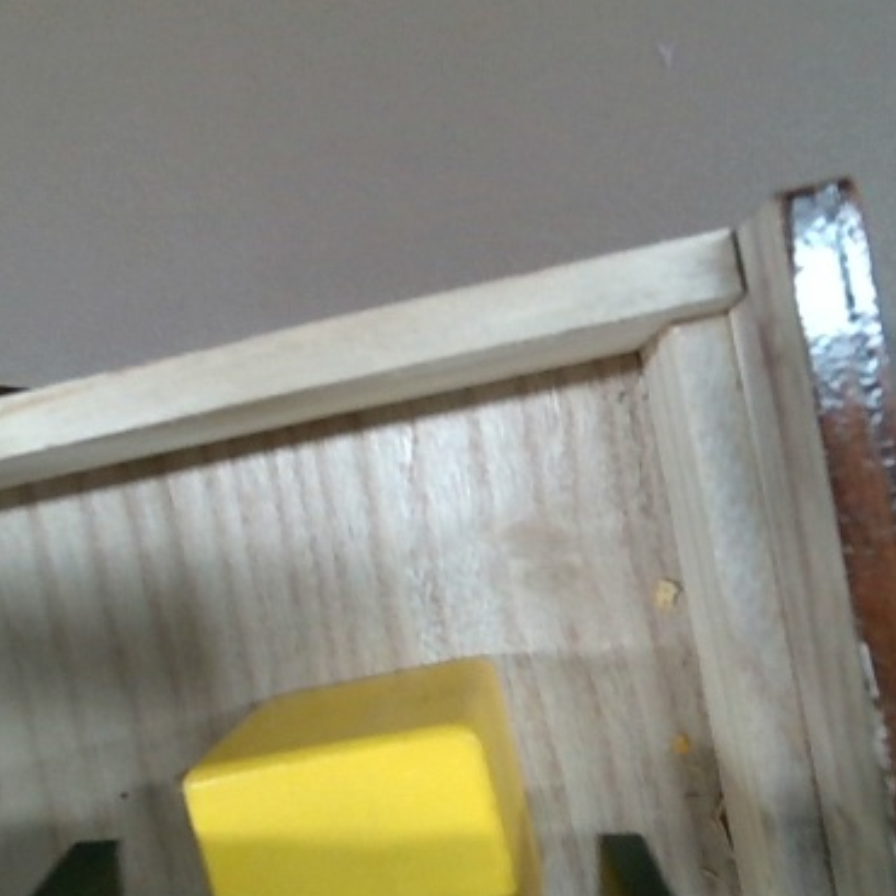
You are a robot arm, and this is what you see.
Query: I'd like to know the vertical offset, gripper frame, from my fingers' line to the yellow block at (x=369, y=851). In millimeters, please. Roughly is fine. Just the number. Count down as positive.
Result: -13
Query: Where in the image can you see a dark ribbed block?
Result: dark ribbed block not found
